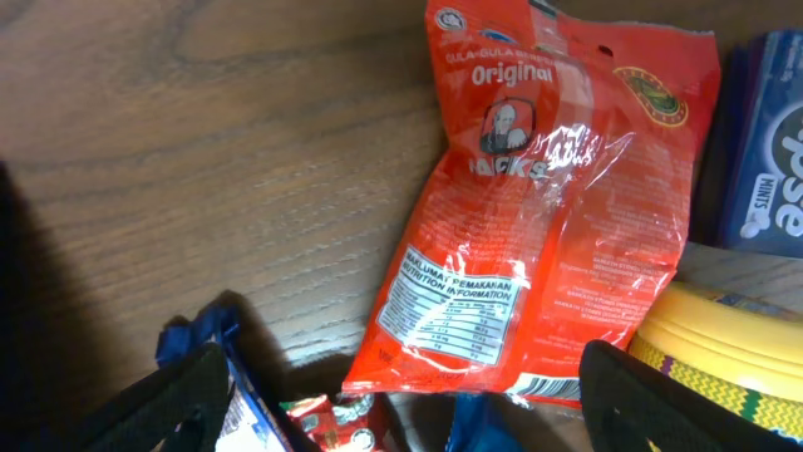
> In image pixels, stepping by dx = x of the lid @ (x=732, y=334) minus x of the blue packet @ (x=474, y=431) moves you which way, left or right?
Right
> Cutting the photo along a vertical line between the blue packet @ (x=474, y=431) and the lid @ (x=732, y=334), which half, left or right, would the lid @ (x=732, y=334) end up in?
Right
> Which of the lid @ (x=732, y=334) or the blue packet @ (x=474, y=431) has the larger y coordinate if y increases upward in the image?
The lid
